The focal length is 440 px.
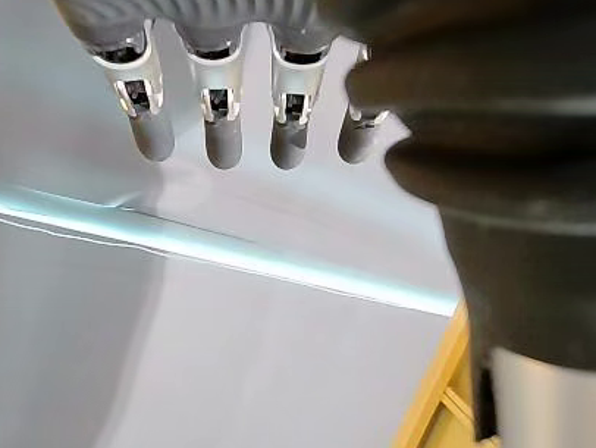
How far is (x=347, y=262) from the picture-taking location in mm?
876

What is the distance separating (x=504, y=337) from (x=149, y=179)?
28.81 inches

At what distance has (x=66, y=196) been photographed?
27.14 inches

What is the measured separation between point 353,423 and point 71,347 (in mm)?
620

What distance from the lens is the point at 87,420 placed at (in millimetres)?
808

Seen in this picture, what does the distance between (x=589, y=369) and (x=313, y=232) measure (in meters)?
0.790

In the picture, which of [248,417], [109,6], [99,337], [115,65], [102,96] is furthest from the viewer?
[248,417]

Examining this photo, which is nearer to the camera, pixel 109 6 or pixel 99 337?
pixel 109 6

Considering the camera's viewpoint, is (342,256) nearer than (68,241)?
No

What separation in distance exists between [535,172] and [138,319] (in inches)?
32.39

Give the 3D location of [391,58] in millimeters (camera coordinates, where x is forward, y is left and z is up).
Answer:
(63, -13, 23)

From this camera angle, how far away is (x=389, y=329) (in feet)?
3.111

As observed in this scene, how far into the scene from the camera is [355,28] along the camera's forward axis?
0.067 meters

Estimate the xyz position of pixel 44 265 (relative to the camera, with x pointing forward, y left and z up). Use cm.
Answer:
(70.5, 41.9, -6.8)

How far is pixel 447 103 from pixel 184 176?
0.721m

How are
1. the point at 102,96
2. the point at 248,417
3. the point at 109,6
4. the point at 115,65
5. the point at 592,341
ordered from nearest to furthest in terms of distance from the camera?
the point at 592,341
the point at 109,6
the point at 115,65
the point at 102,96
the point at 248,417

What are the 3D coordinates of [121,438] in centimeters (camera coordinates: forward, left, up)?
(84.2, 34.7, -42.0)

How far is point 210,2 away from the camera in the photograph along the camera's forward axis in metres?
0.079

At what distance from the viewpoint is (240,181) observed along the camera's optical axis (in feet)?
2.526

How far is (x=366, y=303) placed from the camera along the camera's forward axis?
91.6 cm

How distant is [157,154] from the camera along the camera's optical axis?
0.193 metres

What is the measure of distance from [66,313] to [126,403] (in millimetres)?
219
